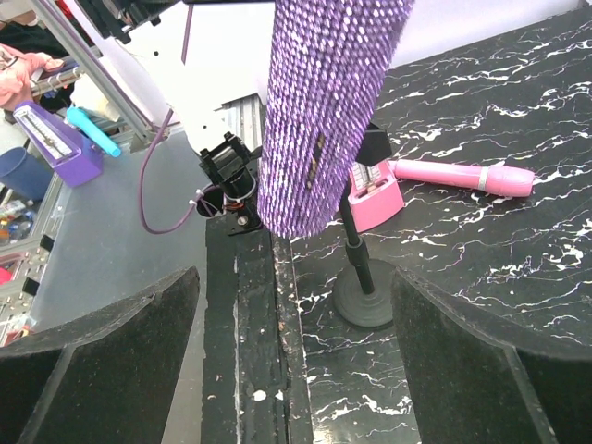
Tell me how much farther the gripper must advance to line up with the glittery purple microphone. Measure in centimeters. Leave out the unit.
1.9
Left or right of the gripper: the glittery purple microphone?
right
